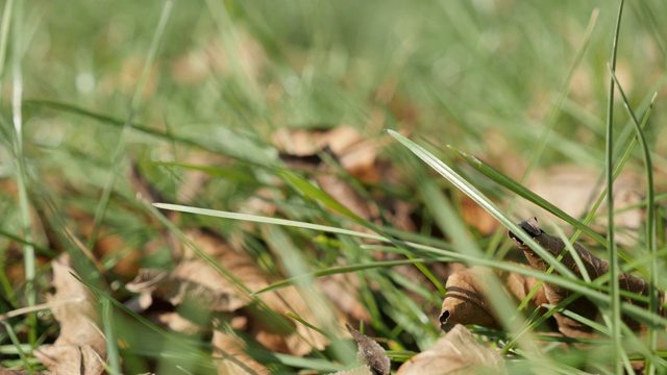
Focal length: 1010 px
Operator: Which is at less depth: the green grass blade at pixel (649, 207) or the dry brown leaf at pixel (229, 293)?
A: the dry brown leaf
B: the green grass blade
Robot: B
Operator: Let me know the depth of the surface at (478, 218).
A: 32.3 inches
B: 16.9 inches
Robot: B
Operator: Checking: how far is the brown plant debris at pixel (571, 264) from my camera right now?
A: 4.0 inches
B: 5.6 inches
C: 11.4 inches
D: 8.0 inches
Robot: C
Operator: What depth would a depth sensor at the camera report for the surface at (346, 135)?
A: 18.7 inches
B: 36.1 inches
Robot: A
